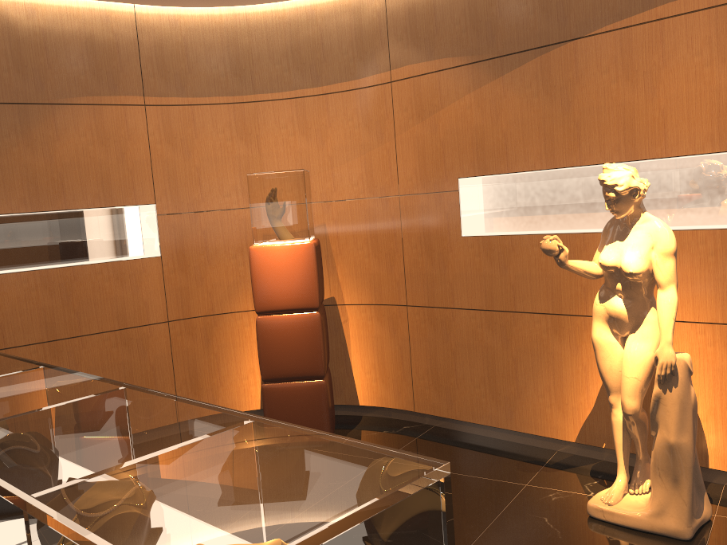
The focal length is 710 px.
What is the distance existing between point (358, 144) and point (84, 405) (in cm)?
377

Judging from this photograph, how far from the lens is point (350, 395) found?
5756mm

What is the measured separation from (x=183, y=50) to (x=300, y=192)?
5.30 ft

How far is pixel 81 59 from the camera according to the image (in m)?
5.04

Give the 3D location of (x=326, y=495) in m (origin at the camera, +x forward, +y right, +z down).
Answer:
(1.27, -0.07, 0.40)

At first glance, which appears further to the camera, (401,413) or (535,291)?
(401,413)

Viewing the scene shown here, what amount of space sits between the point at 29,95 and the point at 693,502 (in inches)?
187

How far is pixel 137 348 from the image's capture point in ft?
17.6

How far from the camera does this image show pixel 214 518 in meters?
1.21

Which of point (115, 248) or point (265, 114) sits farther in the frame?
point (265, 114)

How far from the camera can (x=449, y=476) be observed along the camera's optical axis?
1.39 meters

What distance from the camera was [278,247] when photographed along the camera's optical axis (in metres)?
4.88

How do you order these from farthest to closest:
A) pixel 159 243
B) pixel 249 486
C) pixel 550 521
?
pixel 159 243, pixel 550 521, pixel 249 486

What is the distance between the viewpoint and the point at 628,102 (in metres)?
4.07

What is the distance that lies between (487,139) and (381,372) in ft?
6.62

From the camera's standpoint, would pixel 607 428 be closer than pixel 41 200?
Yes

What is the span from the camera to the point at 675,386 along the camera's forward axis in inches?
133

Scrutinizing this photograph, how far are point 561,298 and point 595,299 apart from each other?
0.77 meters

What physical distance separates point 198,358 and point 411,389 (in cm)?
172

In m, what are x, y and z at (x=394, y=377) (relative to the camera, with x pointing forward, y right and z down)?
(5.54, 0.24, 0.82)

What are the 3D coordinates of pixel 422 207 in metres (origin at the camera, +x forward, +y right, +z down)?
(5.16, 0.43, -0.47)

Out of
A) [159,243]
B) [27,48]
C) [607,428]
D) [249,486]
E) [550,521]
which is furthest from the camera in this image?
[159,243]

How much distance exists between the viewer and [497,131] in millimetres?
4666
